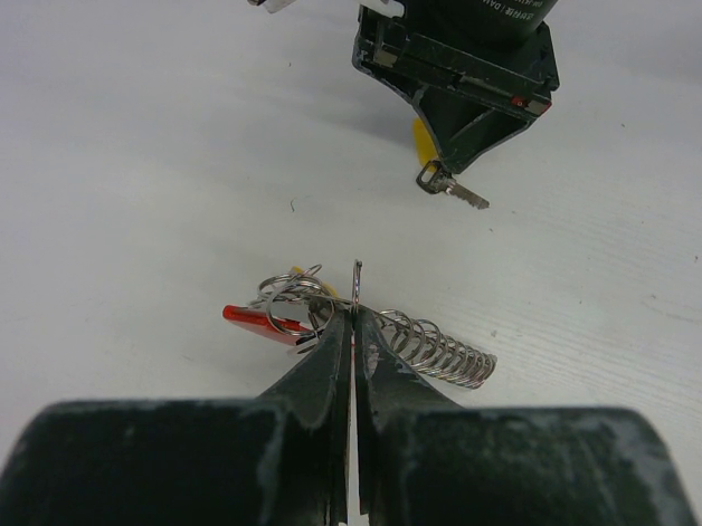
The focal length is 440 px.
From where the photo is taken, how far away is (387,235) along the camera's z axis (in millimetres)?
294

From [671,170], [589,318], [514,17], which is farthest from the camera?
[671,170]

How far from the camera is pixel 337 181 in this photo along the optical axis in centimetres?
31.0

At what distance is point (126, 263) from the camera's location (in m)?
0.30

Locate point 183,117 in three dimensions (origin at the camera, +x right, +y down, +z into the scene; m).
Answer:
(-0.130, -0.113, 0.339)

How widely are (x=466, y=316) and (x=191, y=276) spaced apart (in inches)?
7.22

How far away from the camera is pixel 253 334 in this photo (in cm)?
28.0

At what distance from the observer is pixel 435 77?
200mm

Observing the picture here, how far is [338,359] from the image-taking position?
3.88 inches

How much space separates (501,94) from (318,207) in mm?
143

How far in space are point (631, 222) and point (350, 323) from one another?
0.24 meters

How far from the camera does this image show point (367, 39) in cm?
19.3

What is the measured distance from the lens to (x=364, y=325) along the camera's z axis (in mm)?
124

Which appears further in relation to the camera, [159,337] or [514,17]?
[159,337]

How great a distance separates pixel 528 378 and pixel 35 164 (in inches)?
15.19

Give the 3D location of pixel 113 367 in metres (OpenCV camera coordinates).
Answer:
(-0.152, 0.067, 0.281)

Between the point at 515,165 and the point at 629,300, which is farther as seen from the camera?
the point at 515,165
